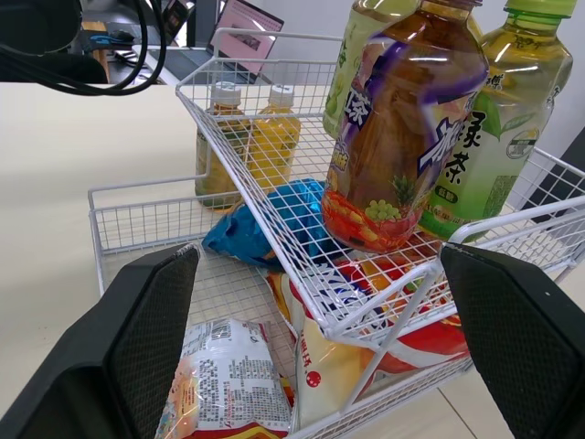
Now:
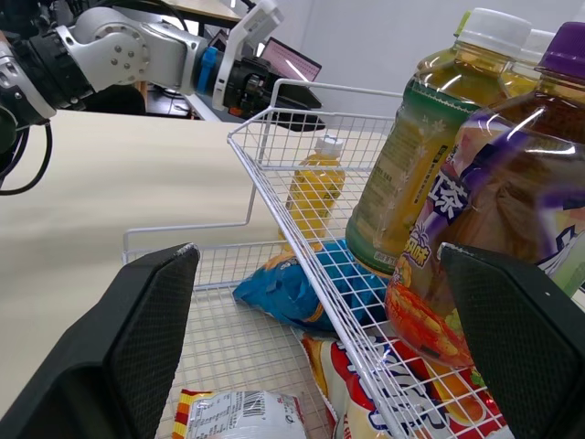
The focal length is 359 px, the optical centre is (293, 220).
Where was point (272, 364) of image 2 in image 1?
[241, 301]
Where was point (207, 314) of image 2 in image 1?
hidden
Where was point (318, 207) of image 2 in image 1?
[275, 155]
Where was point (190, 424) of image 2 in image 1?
hidden
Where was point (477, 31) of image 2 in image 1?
out of view
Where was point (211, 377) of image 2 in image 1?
hidden
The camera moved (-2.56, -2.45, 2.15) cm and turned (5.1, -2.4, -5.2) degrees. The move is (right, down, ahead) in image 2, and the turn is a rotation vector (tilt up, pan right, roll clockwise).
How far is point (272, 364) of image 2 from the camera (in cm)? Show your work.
In image 1: (241, 301)
Lens distortion: small
With the camera's turn undone = (241, 301) rotated by (-5.1, 2.4, 5.2) degrees = (246, 330)
Disparity in y = 330 - 364 = -34 px
Pixels from centre = 330 - 220 = 110 px
Depth = (focal length * move down - pixels from centre * move ahead) / disparity = (359 * (-2.45) - 110 * 2.15) / (-34) = (-879.55 - 236.5) / (-34) = -1116.05 / (-34) = 32.8 cm
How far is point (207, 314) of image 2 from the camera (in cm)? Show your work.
In image 1: hidden, so can't triangulate
Depth by eye: about 35.1 cm
